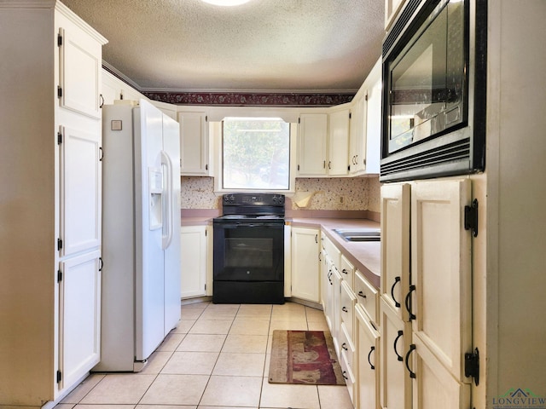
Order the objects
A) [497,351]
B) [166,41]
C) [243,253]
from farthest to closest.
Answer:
1. [243,253]
2. [166,41]
3. [497,351]

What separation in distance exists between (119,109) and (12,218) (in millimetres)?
876

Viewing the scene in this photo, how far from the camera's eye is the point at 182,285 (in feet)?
11.4

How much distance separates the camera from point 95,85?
6.64 ft

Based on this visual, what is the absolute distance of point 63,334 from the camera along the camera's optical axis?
1771 millimetres

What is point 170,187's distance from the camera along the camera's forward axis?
8.61 ft

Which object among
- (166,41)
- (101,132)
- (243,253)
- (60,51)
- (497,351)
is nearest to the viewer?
(497,351)

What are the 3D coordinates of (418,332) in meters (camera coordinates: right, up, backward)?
(0.39, -0.34, -0.90)

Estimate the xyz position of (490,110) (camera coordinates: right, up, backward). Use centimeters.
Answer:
(39, 17, -60)

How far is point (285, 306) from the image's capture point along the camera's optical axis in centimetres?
353

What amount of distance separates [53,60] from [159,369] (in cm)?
194

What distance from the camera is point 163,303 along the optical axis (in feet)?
8.42

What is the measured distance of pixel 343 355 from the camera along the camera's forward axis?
80.4 inches

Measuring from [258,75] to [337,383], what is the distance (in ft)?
9.26

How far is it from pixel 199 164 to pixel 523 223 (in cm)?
342

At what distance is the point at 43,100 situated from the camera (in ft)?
5.49

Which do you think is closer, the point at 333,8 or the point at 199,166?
the point at 333,8

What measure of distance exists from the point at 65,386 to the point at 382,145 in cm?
200

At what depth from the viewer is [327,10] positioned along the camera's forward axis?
2.20m

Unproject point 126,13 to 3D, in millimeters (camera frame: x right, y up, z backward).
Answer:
(-985, 1289, -2268)

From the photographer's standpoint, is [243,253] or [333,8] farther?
[243,253]

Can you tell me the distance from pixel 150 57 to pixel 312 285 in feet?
8.69

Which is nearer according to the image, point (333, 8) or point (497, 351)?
point (497, 351)
